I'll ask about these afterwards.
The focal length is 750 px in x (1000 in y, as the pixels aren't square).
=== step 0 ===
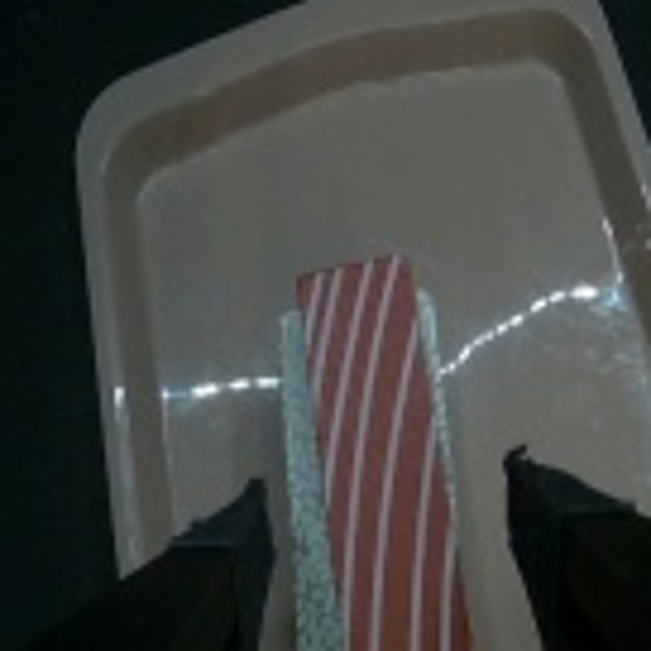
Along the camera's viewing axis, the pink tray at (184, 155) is 22.1 centimeters out.
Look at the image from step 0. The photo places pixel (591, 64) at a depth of 21.4 centimeters.
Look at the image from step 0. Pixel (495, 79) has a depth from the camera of 22.3 centimeters.
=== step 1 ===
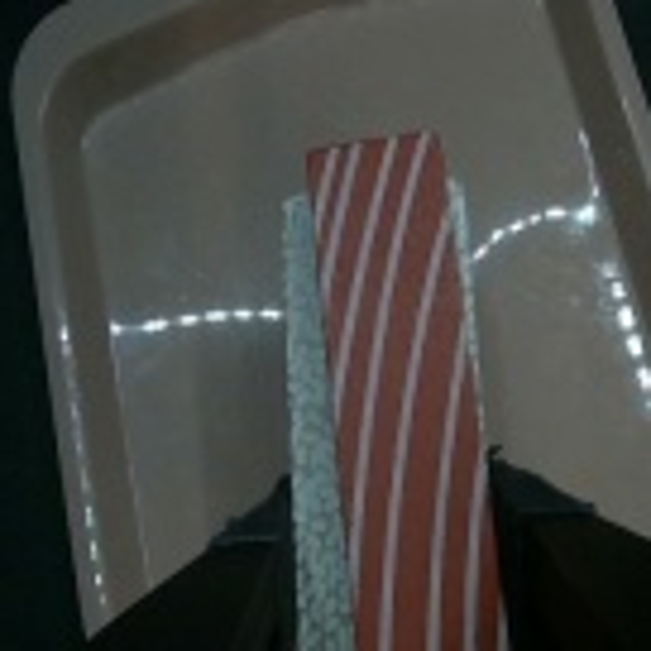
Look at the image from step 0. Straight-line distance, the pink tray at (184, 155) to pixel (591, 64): 11.8 centimeters.
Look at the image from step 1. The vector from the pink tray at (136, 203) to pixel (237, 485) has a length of 6.1 centimeters.
